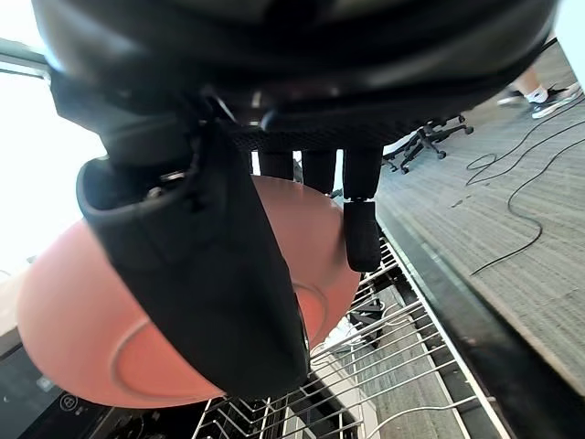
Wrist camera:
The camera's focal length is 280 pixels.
Input: How far away from the viewer does the spot at pixel 546,313 sit? I need it in cm. Reply in plain English.
Output: It's 70.5cm away.
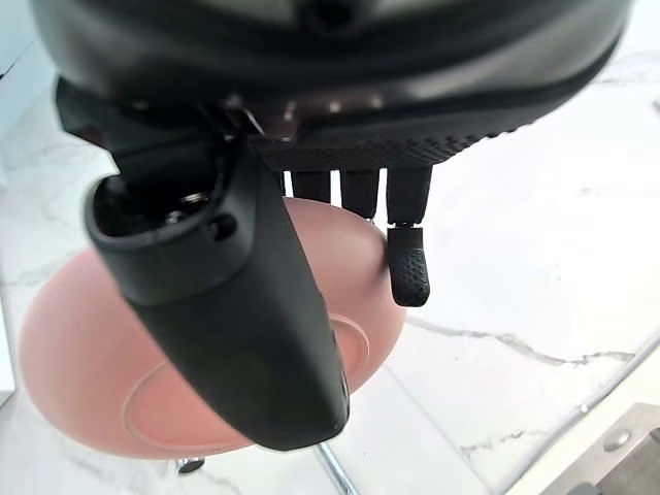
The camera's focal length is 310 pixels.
Input: How far away from the viewer does the spot at pixel 442,266 sit? I need it in cm. Reply in plain English.
Output: It's 46.9cm away.
